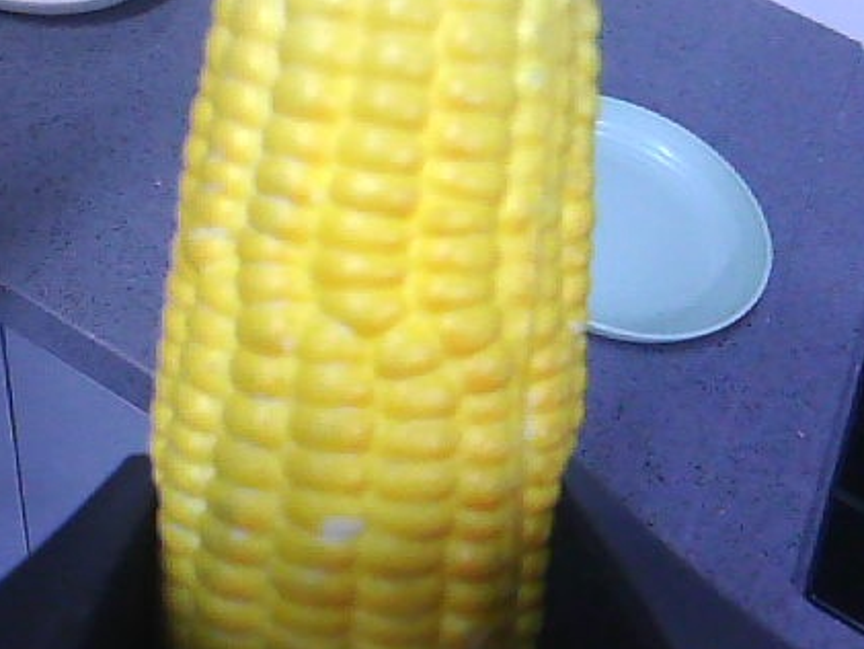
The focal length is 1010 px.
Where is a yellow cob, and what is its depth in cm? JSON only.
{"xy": [372, 376], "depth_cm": 9.3}
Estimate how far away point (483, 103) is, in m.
0.091
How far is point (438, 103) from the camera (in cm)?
9.1
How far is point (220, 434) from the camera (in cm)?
9.7
